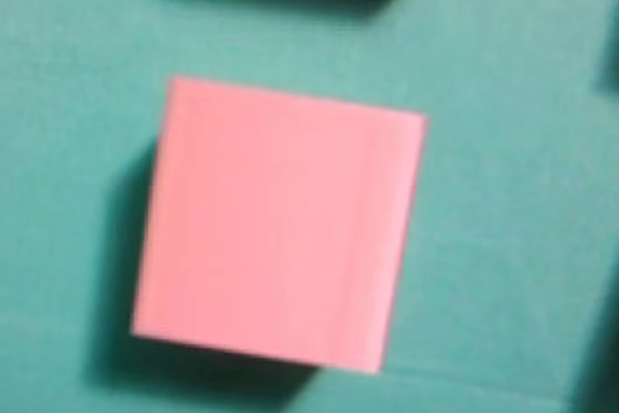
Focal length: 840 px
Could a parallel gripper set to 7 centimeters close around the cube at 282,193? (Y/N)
Y

